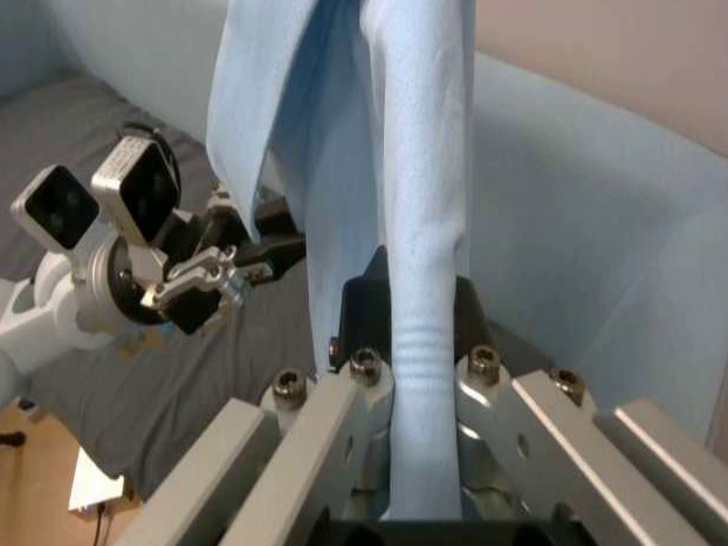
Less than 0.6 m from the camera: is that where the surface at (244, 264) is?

Yes.

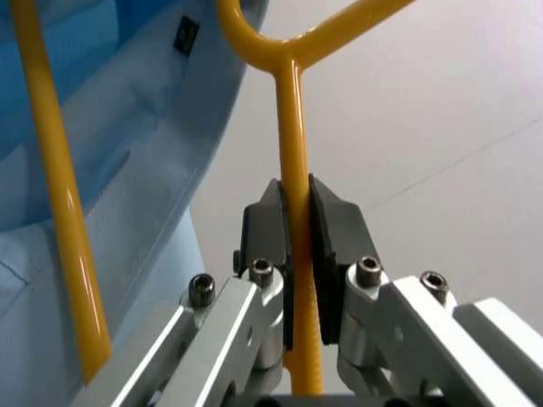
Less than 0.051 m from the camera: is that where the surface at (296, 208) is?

No.

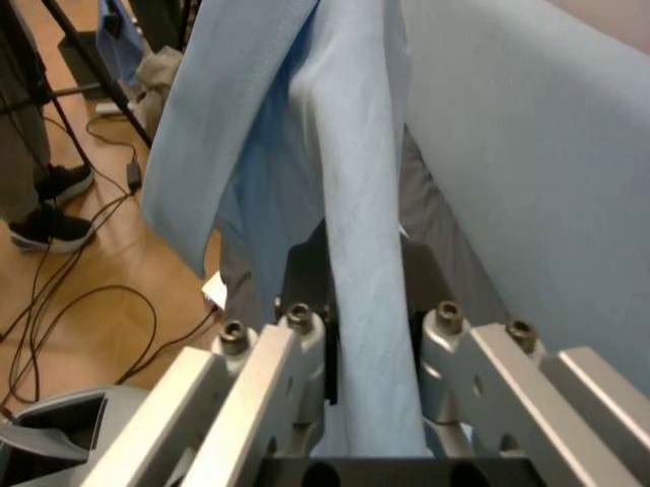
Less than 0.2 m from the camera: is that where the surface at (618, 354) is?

No.

